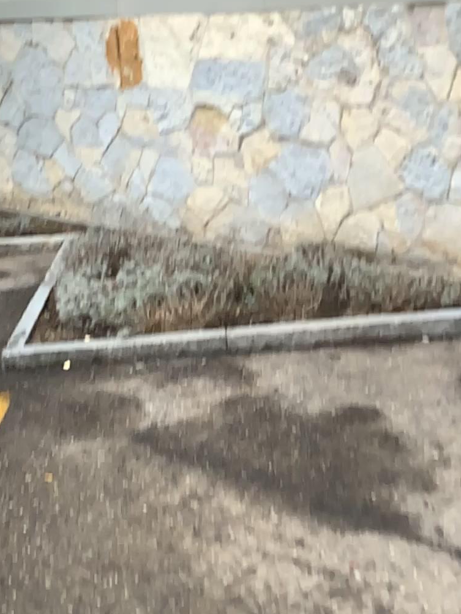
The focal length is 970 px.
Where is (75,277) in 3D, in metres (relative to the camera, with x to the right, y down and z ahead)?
(-0.78, -0.15, 4.86)

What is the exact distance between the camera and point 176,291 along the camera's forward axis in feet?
15.4

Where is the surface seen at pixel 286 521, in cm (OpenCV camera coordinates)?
(16, 62, 291)

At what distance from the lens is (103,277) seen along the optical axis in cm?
483

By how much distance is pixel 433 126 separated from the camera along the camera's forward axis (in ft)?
16.1

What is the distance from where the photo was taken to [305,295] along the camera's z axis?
4.68m

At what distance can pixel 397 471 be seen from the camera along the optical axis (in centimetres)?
320

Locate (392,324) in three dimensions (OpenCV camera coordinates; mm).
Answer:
(738, 74, 4469)

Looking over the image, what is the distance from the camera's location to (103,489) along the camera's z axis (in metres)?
3.19

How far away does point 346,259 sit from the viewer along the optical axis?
4.79 meters

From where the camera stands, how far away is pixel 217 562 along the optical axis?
2.73m

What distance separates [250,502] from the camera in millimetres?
3030
